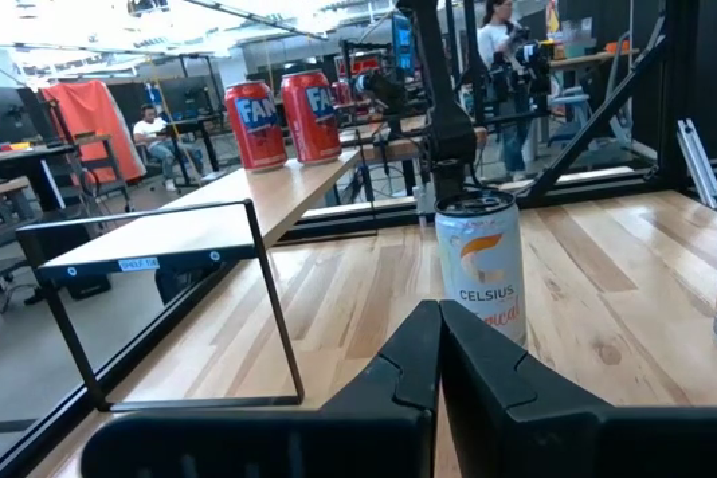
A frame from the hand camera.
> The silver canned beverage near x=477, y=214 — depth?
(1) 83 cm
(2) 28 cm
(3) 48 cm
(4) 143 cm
2
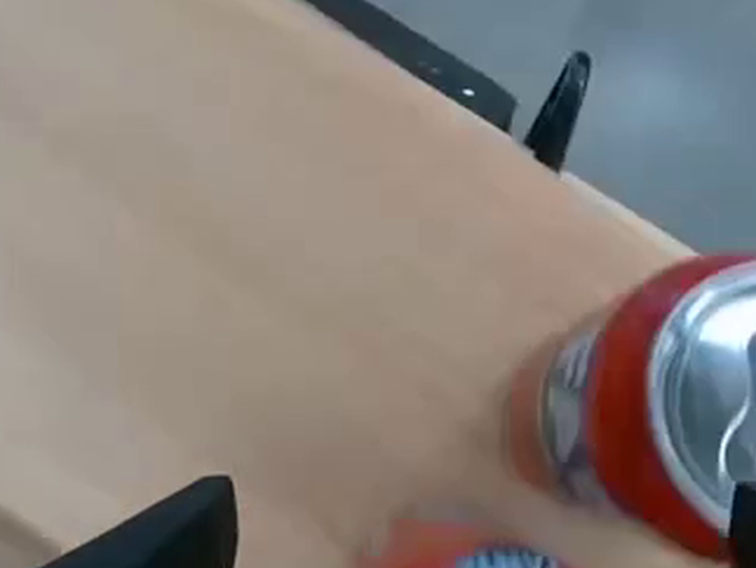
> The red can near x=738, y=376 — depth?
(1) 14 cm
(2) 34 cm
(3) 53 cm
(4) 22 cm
1
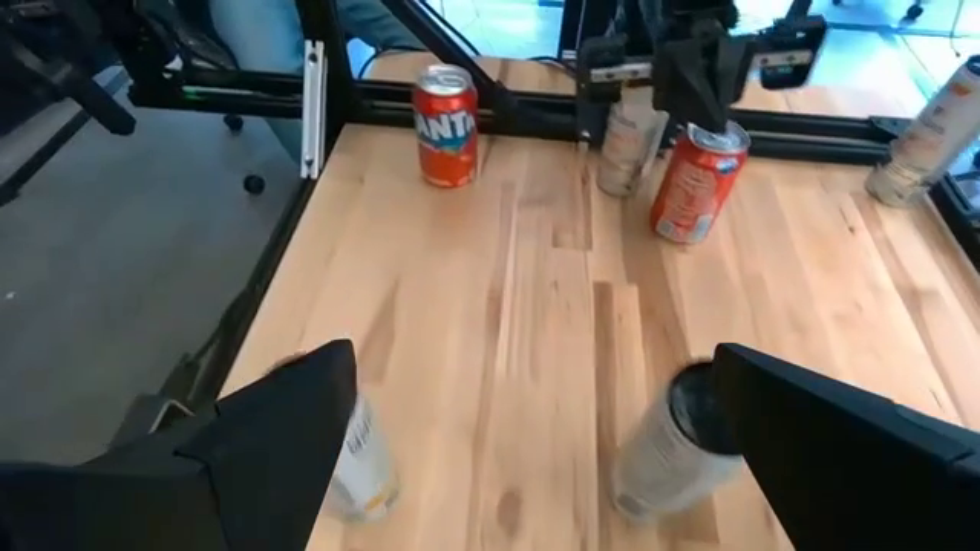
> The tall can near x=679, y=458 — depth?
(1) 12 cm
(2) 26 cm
2
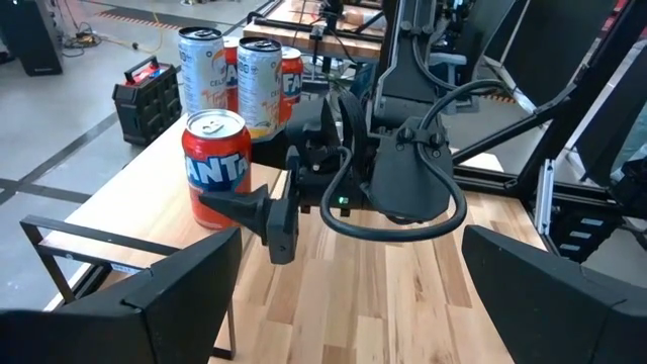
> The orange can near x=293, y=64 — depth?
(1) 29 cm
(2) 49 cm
2
